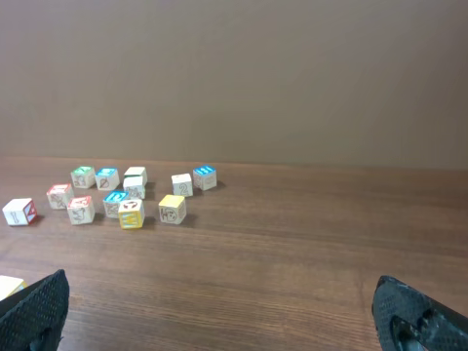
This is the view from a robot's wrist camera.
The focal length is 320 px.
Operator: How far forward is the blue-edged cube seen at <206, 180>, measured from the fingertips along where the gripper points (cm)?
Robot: 41.3 cm.
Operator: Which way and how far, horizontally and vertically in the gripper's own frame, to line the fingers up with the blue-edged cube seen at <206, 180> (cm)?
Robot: The sideways and vertical offset from the gripper's axis to the blue-edged cube seen at <206, 180> is 2.8 cm to the left and 16.2 cm down.
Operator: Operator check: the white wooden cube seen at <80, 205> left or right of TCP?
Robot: Pretty sure it's left.
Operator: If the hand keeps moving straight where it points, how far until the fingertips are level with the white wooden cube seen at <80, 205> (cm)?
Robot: Close to 32.7 cm.
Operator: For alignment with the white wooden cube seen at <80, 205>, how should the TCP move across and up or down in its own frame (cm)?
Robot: Move the gripper 20.8 cm to the left and 16.0 cm down.
